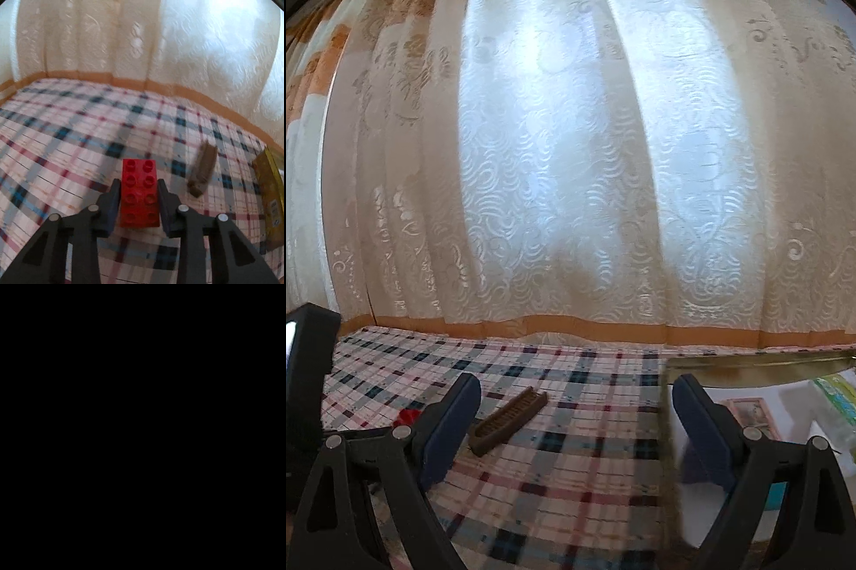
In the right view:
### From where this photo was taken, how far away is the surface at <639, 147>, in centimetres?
28.6 cm

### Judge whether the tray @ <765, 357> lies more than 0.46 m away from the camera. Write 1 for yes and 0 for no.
0

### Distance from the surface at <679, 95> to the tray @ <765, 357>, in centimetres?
32.6 cm

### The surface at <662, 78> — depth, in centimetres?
25.8 cm

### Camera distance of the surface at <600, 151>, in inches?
11.8 in

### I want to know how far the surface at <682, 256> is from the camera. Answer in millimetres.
328 mm

